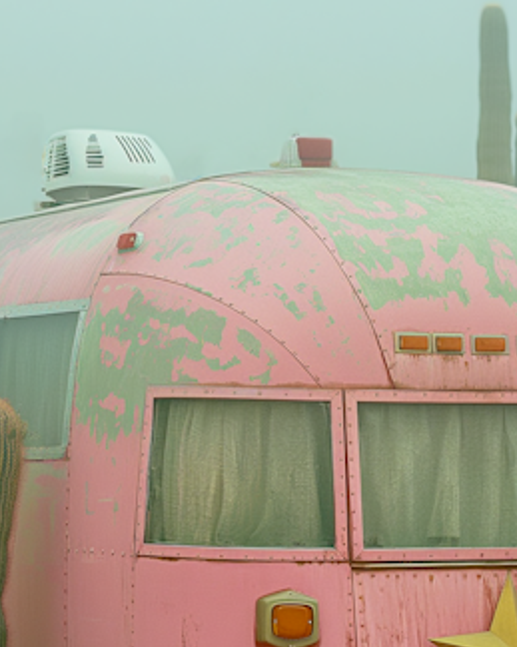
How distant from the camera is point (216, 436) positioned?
553cm

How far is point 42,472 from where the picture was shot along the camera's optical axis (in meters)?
6.15

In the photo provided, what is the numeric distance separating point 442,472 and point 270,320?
0.86 m

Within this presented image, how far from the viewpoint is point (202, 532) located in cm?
544

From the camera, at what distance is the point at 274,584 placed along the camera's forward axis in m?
5.34

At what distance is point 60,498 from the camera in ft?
19.6

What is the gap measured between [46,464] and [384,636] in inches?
63.8

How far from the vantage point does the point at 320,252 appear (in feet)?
18.9

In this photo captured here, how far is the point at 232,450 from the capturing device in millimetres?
5506

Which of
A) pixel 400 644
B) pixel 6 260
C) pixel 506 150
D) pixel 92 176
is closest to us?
pixel 400 644

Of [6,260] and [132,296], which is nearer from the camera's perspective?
[132,296]

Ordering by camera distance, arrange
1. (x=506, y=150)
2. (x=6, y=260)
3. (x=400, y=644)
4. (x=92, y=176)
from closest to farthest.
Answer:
1. (x=400, y=644)
2. (x=6, y=260)
3. (x=92, y=176)
4. (x=506, y=150)

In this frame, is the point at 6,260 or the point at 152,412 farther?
the point at 6,260

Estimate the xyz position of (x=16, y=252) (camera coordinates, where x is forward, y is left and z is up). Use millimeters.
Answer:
(7091, 1135, 332)

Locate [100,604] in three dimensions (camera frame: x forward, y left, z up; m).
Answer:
(5.66, 0.60, -1.07)

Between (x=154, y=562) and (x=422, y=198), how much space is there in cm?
187

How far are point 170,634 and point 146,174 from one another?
151 inches

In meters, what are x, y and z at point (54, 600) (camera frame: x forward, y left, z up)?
(5.97, 0.82, -1.11)

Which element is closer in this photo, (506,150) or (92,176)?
(92,176)

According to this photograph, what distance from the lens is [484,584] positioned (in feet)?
18.2

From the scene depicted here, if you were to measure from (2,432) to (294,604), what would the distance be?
157cm

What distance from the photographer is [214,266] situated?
577cm

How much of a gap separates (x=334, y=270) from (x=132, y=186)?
301 centimetres
